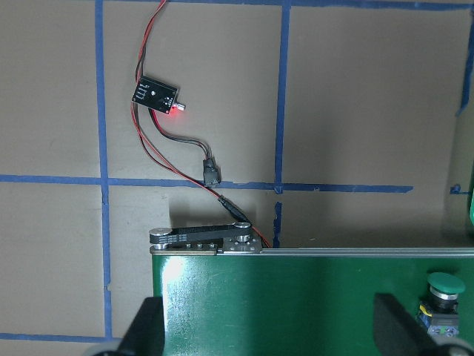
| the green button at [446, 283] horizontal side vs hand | right |
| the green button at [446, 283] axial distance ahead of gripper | 25 cm |
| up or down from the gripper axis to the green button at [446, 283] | down |
